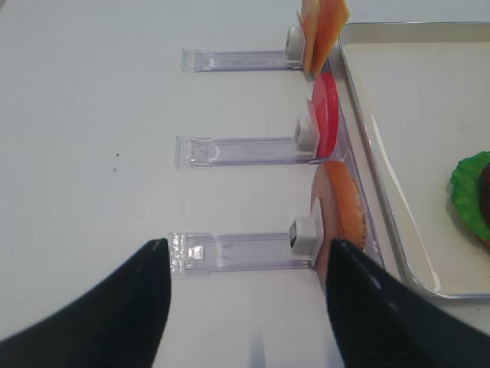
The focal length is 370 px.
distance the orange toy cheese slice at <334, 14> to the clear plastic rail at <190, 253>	0.291 m.
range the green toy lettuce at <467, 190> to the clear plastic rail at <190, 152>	0.272 m.
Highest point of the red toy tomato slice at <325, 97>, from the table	0.078 m.
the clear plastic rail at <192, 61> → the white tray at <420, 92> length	0.287 m.
